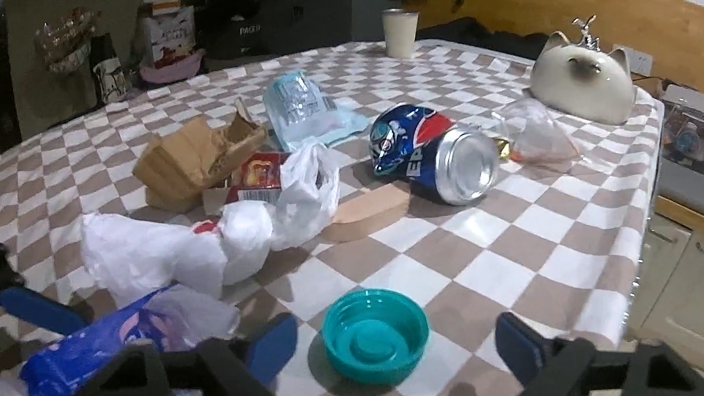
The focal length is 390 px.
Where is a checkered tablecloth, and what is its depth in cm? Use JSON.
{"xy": [547, 227], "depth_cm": 27.5}
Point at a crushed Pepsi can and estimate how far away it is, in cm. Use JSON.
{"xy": [428, 160], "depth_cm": 27.1}
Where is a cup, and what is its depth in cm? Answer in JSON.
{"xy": [399, 33], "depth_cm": 73.8}
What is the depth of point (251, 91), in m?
0.54
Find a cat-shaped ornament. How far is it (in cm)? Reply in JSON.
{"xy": [583, 82], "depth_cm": 49.7}
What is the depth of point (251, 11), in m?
1.86
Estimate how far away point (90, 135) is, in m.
0.40
